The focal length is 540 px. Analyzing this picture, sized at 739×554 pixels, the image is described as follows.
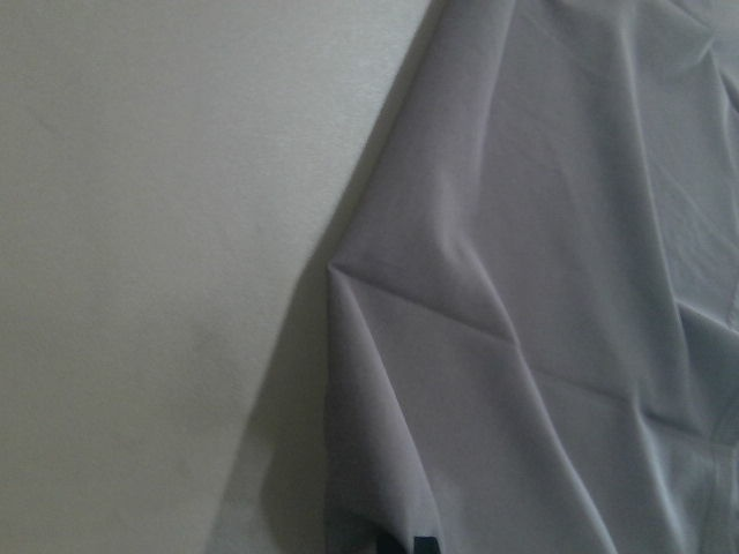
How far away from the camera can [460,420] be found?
8.70 inches

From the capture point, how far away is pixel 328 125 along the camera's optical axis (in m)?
0.205

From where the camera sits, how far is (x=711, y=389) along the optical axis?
32.6cm

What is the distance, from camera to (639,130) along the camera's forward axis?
30.0 centimetres

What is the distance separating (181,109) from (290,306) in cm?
7.5

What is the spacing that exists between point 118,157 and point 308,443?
4.42 inches

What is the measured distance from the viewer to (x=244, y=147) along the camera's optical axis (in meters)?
0.186

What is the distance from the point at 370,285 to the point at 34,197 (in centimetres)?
11.2

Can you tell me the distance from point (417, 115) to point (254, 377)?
4.91 inches

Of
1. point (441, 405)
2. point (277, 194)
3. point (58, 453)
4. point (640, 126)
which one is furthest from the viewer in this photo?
point (640, 126)

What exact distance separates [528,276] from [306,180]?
116 mm

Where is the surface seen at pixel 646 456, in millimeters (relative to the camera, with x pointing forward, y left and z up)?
(285, -147, -94)

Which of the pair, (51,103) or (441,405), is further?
(441,405)

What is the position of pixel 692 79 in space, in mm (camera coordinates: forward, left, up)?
(355, -214, 134)

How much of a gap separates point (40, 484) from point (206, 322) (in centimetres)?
6.2

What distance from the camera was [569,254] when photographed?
268mm

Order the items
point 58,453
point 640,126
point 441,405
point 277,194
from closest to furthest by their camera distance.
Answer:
point 58,453
point 277,194
point 441,405
point 640,126

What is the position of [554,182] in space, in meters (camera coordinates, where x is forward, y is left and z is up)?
(0.268, -0.092, 0.048)

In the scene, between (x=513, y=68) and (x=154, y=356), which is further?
(x=513, y=68)

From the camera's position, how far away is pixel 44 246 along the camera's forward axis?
0.498 ft

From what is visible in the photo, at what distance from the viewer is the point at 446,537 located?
0.694 feet

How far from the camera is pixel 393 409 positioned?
17.5 centimetres
